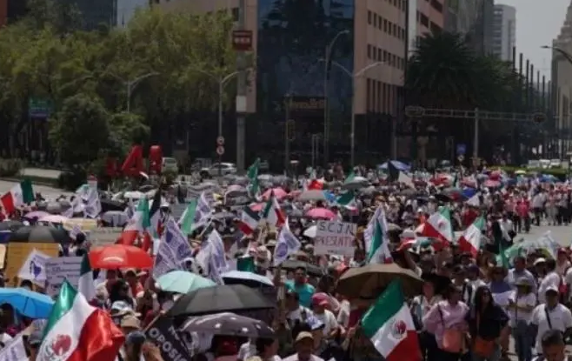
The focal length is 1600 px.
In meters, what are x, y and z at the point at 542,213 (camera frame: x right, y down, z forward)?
(8.75, 1.13, 54.68)

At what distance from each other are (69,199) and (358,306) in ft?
81.1

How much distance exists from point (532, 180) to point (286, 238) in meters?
45.9

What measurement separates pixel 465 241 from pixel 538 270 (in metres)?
3.59

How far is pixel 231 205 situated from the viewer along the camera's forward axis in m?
38.9

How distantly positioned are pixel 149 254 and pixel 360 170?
59.7 m

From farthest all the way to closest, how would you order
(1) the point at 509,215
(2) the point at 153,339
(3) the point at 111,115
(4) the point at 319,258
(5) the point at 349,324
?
(3) the point at 111,115 → (1) the point at 509,215 → (4) the point at 319,258 → (5) the point at 349,324 → (2) the point at 153,339

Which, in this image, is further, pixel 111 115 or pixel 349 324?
pixel 111 115

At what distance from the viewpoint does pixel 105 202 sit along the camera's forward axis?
117ft

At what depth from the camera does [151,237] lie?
21907mm

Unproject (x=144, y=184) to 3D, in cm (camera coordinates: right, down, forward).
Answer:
(-483, 15, 5459)

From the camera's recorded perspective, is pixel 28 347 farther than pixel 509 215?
No

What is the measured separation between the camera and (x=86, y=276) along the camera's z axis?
13509 millimetres

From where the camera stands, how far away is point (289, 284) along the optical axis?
15965mm

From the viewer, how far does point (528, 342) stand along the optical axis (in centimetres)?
1732

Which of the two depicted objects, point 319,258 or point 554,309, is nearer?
point 554,309

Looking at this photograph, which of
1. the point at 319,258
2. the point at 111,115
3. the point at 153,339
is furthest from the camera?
the point at 111,115

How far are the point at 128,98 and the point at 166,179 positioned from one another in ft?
72.3

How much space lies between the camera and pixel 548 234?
24.4 m

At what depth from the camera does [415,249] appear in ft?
73.3

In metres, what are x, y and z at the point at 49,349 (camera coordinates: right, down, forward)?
(-1.19, 0.85, 8.07)

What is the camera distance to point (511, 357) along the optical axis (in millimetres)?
19713

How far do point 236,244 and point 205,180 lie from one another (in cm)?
3853
